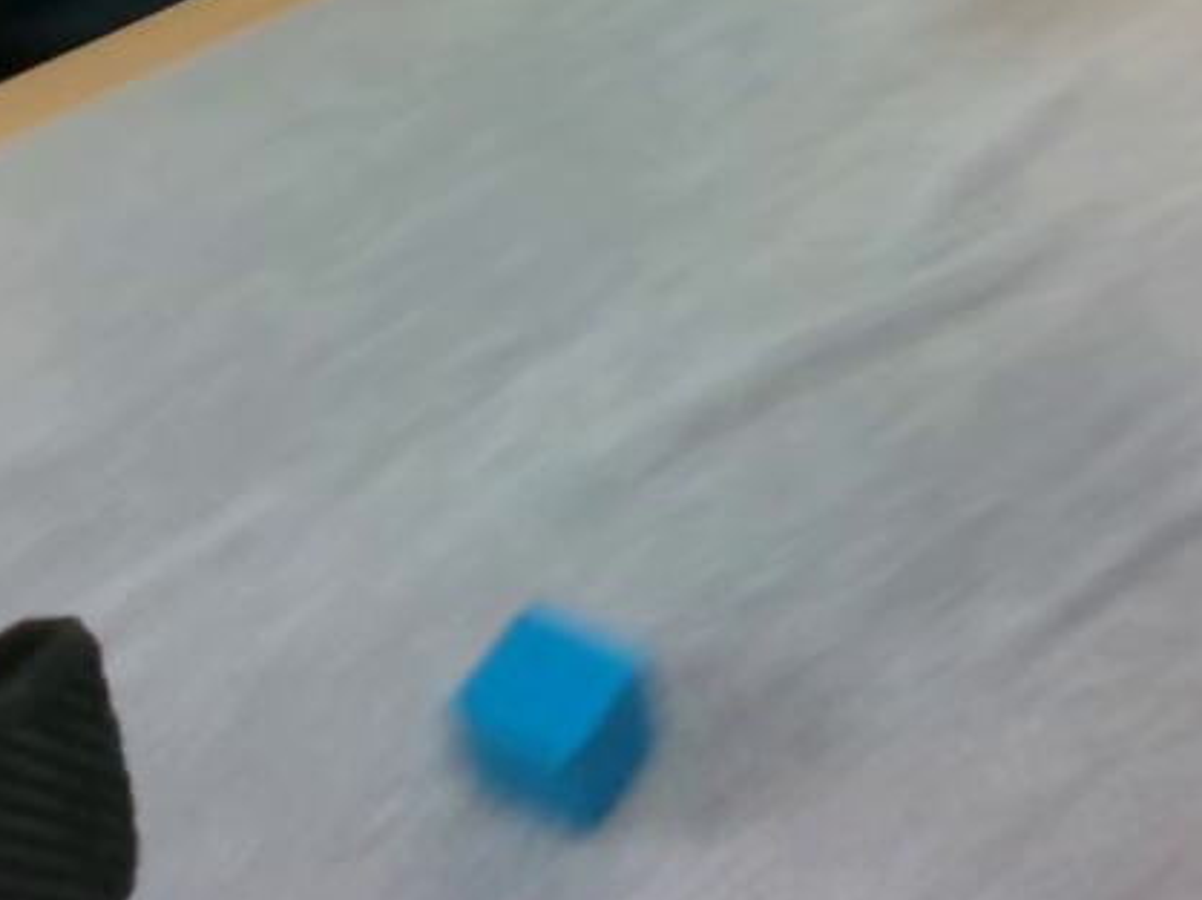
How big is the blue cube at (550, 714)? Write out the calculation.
Actual span: about 5.1 cm
Opposite edges: (471, 669), (638, 765)
Apparent span = sqrt((638 - 471)^2 + (765 - 669)^2) = 193 px
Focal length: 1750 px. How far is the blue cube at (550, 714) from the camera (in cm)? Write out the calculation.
Depth = focal length * actual span / apparent span = 1750 * 5.1 / 193 = 46.2 cm
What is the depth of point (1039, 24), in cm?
68.4
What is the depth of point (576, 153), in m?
0.659
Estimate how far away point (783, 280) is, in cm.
59.3
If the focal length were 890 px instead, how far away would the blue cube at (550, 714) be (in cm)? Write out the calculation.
Depth = focal length * actual span / apparent span = 890 * 5.1 / 193 = 23.5 cm
